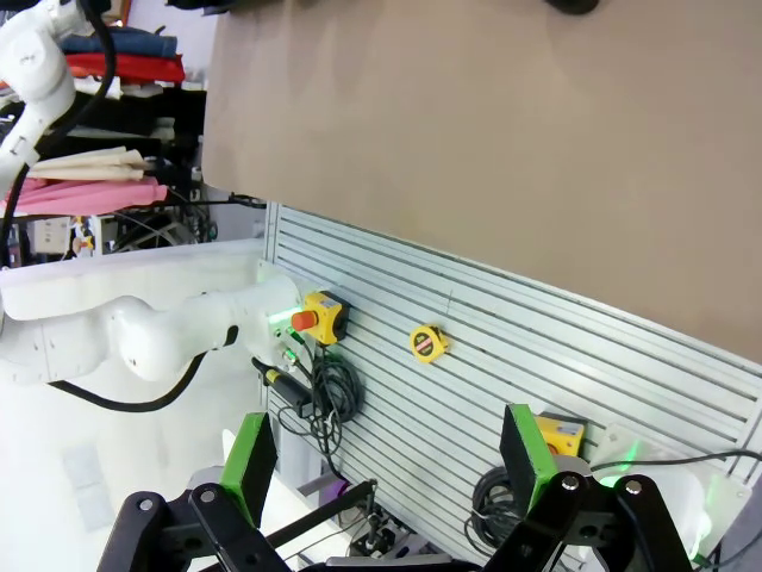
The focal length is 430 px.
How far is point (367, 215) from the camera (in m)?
0.57
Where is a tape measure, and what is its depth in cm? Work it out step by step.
Position in the image: (426, 339)
Opposite edges: (417, 328), (436, 357)
Size in pixels = sqrt((436 - 417)**2 + (357 - 328)**2) = 35 px
Physical size ~ 5.6 cm
Depth = focal length * physical size / size in pixels = 430 * 5.6 / 35 = 68.8 cm
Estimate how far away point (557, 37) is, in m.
0.35
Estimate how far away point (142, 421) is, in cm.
178.9
